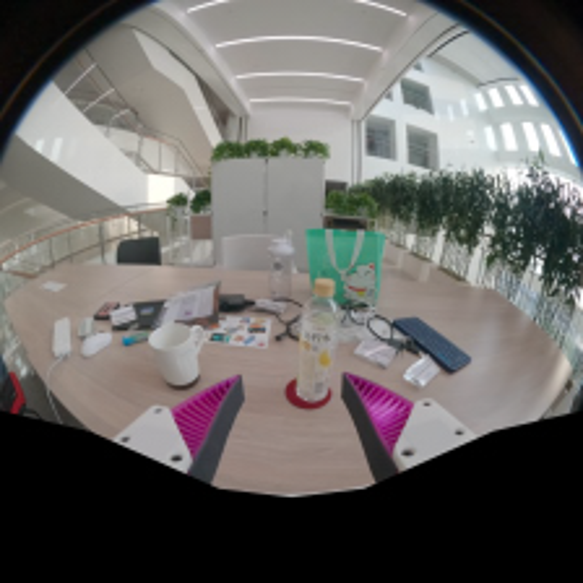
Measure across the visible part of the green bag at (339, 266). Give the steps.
Physical size ≈ 23.7 cm
Edge pixels: (311, 266), (381, 266)
Size in pixels = 381 − 311 = 70 px
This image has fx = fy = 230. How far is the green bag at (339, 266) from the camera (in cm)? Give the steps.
Depth = focal length × physical size / size in pixels = 230 × 23.7 / 70 = 77.9 cm
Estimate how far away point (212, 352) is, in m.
0.503
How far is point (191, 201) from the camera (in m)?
3.091
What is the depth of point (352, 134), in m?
6.606
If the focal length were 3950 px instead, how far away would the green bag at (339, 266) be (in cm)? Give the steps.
Depth = focal length × physical size / size in pixels = 3950 × 23.7 / 70 = 1337.4 cm
